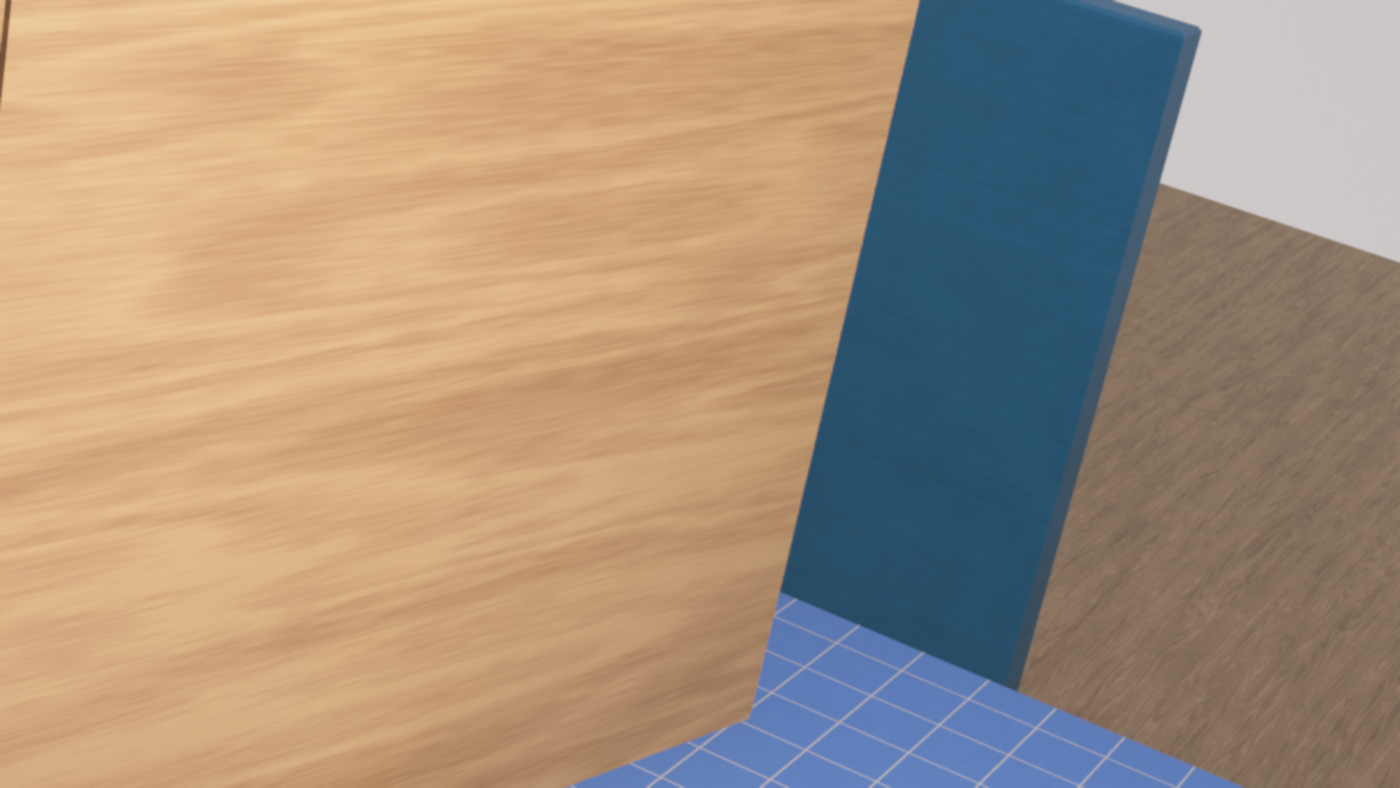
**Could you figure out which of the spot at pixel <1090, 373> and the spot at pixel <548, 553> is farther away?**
the spot at pixel <1090, 373>

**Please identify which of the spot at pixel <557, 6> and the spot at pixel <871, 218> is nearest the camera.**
the spot at pixel <557, 6>

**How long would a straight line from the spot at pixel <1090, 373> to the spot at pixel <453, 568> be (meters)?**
1.333 m

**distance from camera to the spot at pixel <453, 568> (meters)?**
1.158 m

